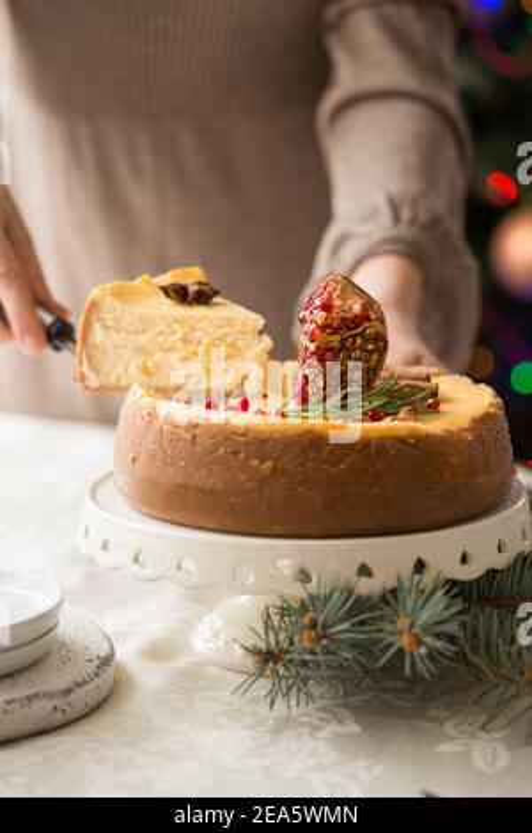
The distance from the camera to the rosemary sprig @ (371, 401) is 1003 mm.
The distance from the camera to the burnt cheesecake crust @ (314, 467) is 942 mm.
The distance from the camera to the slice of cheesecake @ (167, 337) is 1102 mm.
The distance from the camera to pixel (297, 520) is 941 mm.
